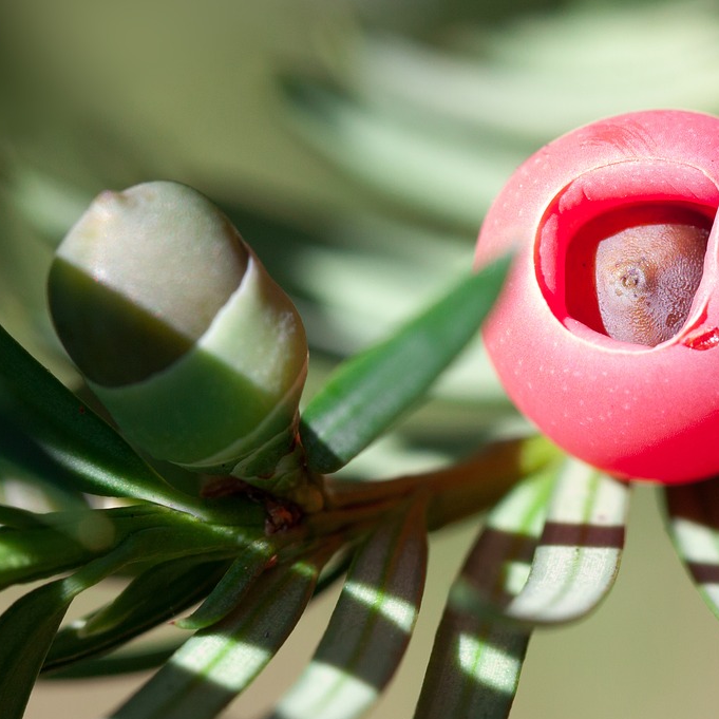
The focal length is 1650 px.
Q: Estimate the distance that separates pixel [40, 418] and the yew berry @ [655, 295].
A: 1.7 cm
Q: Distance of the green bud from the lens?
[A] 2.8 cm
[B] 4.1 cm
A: [B] 4.1 cm
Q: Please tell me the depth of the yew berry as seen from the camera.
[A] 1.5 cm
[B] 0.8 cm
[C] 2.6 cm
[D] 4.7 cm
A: [D] 4.7 cm
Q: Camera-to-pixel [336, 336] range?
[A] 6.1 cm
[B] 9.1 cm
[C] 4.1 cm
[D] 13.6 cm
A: [A] 6.1 cm
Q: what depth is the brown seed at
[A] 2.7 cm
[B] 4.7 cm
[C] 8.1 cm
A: [B] 4.7 cm
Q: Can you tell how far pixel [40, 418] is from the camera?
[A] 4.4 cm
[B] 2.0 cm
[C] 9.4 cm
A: [A] 4.4 cm
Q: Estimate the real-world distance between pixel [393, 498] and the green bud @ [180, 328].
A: 1.1 cm
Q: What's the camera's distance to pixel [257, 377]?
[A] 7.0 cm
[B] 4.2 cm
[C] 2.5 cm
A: [B] 4.2 cm
